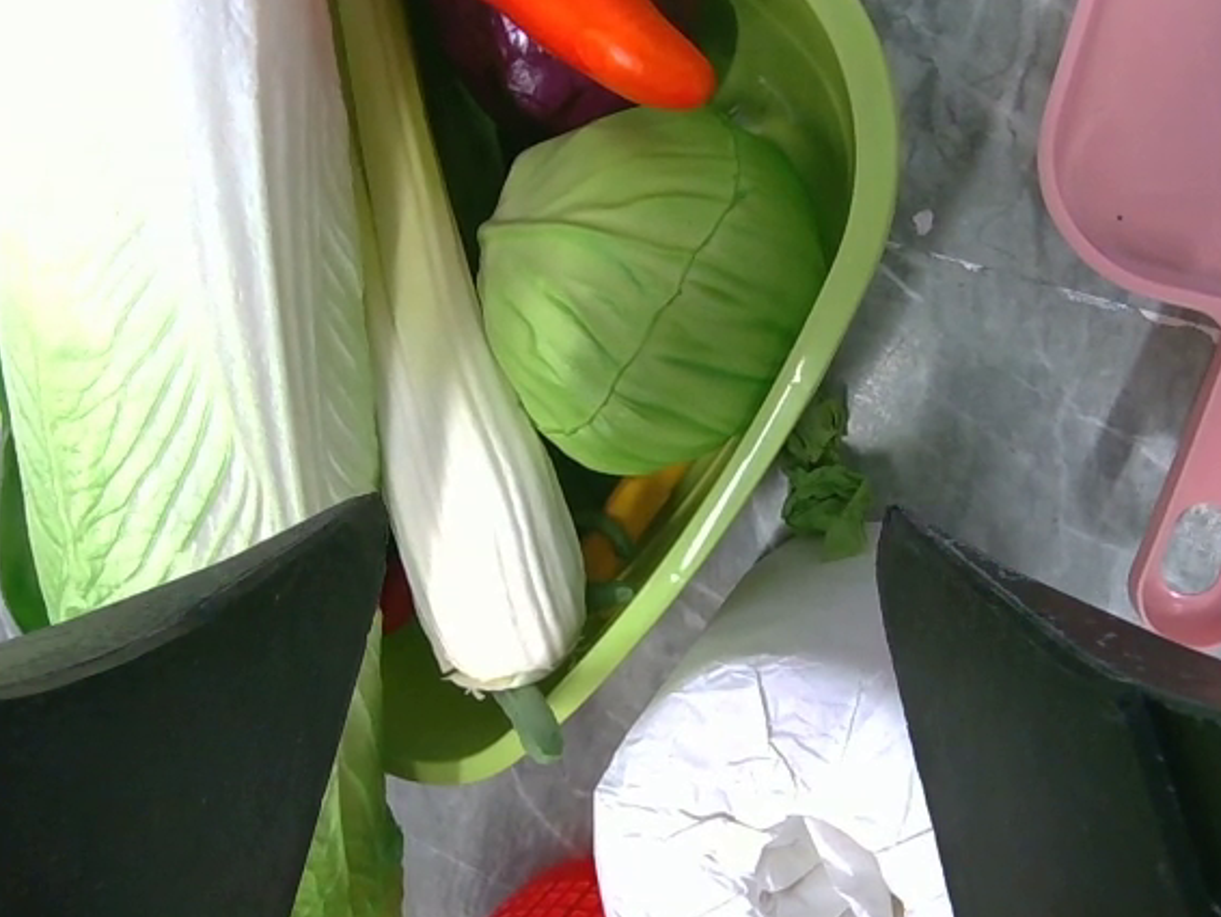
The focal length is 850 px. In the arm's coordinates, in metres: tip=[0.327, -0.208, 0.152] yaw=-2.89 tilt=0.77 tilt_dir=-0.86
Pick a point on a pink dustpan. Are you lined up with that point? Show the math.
Pink dustpan: pixel (1200, 117)
Spot straight below the gripper: (739, 453)
Gap right in the image ≈ 0.097 m
Gap up in the image ≈ 0.084 m
Image right, in the arm's axes = (cos(yaw), sin(yaw)) = (cos(-2.89), sin(-2.89)) = (-0.969, -0.249)
Image up, in the arm's axes = (-sin(yaw), cos(yaw)) = (0.249, -0.969)
Move = gap right × image right + gap up × image up = 0.097 × (-0.969, -0.249) + 0.084 × (0.249, -0.969) = (-0.073, -0.106) m
New position = tip + move = (0.327, -0.208) + (-0.073, -0.106) = (0.254, -0.314) m
Length of the move = √((-0.073)² + (-0.106)²) = 0.129 m
Lined up (within 0.02 m)? 0.129 ≥ 0.02, so no
